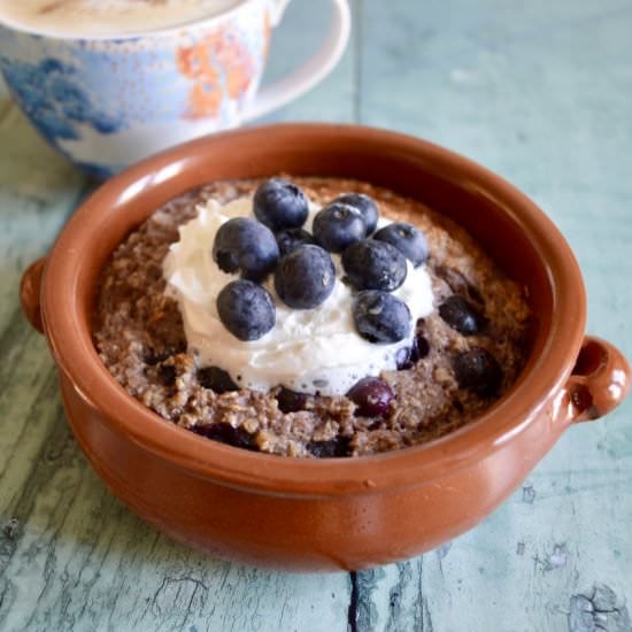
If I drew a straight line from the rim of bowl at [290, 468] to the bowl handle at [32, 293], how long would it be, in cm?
Around 10.2cm.
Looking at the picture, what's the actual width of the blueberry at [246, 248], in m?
Around 0.017m across.
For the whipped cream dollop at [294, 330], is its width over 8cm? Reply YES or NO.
NO.
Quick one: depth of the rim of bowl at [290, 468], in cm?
I'd say 30.0cm.
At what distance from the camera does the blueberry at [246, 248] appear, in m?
I'd say 0.341m.
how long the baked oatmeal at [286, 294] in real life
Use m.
Approximately 0.107m.
